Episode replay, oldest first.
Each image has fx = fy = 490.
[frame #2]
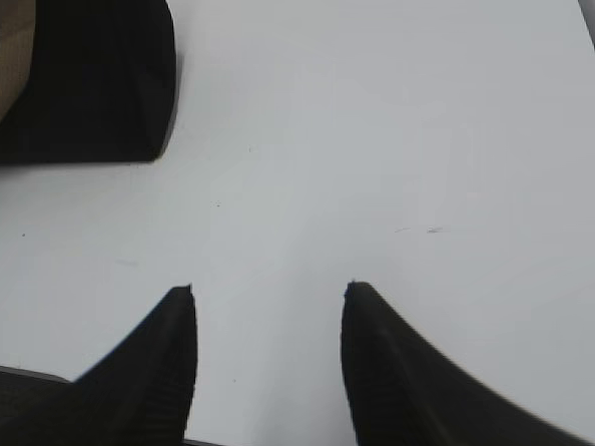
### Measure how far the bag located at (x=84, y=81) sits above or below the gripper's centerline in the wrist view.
1.8 cm up

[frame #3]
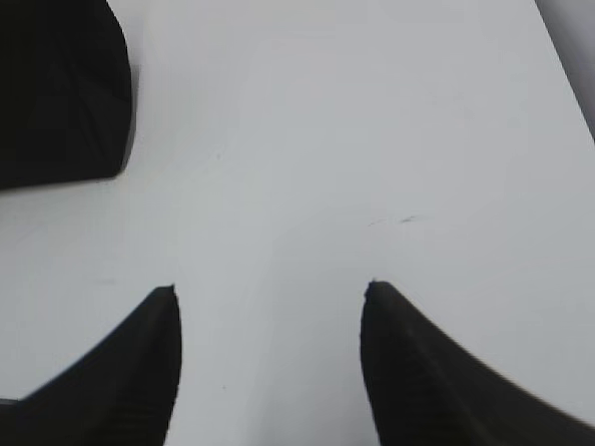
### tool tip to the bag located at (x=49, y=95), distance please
30.2 cm

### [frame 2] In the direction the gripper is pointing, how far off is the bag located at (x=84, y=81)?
27.2 cm

